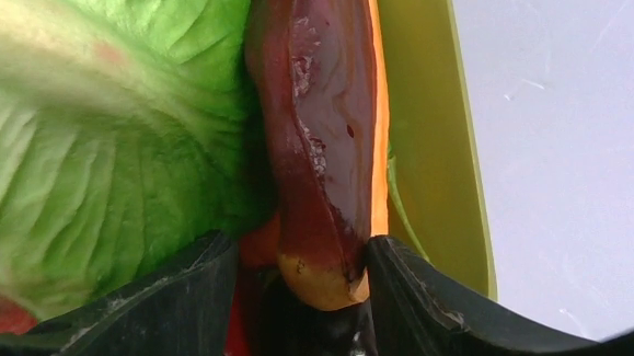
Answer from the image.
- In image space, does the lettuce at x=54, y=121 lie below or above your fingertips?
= above
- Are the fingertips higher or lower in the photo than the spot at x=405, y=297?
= higher
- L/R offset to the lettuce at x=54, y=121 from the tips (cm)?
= left: 4.6
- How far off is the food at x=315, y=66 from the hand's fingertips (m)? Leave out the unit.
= 0.055
